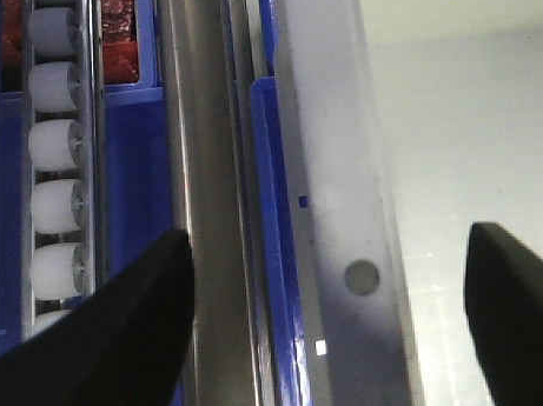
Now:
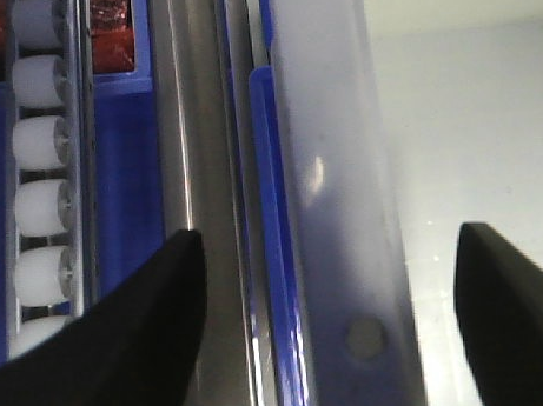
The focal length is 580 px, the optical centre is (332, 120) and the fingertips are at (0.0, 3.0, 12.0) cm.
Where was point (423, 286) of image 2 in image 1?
[417, 281]
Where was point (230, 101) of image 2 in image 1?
[234, 109]
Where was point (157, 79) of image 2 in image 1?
[166, 85]
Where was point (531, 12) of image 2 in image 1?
[519, 23]
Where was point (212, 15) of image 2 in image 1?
[217, 27]
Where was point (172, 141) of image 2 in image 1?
[180, 145]
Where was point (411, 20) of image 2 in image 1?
[406, 30]
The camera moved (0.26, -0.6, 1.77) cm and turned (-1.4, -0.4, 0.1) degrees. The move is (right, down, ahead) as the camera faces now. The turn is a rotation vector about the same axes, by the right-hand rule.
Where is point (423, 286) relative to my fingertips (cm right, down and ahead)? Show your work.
In image 1: (417, 281)
Lens distortion: small
Without the rotation = (417, 281) rotated by (1.4, 0.4, -0.1) degrees = (421, 266)
Disparity in y = 266 − 286 = -20 px
Pixels from centre = 266 − 120 = 146 px
Depth = (focal length × move down − pixels from centre × move ahead) / disparity = (580 × (-0.6) − 146 × 1.77) / (-20) = (-348 − 258.42) / (-20) = -606.42 / (-20) = 30.3 cm
Right of the camera = (x − centre x) × depth / focal length = (423 − 332) × 30.3 / 580 = 4.8 cm
Down from the camera = (y − centre y) × depth / focal length = (286 − 120) × 30.3 / 580 = 8.7 cm
From the fingertips = (right, down, depth) − fingertips = (4.8, 8.7, 30.3) − (0.0, 3.0, 12.0) = (4.8, 5.7, 18.3) cm
Would the fingertips close on that exact spot? no
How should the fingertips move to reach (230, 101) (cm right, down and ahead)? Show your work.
In image 1: (234, 109)
Lens distortion: small
Without the rotation = (234, 109) rotated by (1.4, 0.4, -0.1) degrees = (238, 95)
Disparity in x = 238 − 230 = 8 px, too small to triangulate
Depth by eye ≈ 30.7 cm
Right of the camera = (x − centre x) × depth / focal length = (230 − 332) × 30.7 / 580 = -5.4 cm
Down from the camera = (y − centre y) × depth / focal length = (101 − 120) × 30.7 / 580 = -1.0 cm
From the fingertips = (right, down, depth) − fingertips = (-5.4, -1.0, 30.7) − (0.0, 3.0, 12.0) = (-5.4, -4.0, 18.7) cm
Would the fingertips close on that exact spot? no
